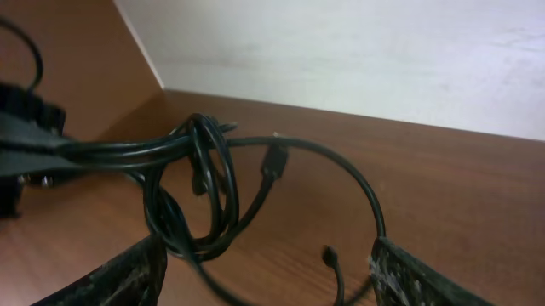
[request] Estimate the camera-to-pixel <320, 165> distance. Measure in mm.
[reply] 596
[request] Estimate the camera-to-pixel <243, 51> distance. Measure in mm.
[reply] 750
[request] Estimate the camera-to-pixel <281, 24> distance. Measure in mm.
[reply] 632
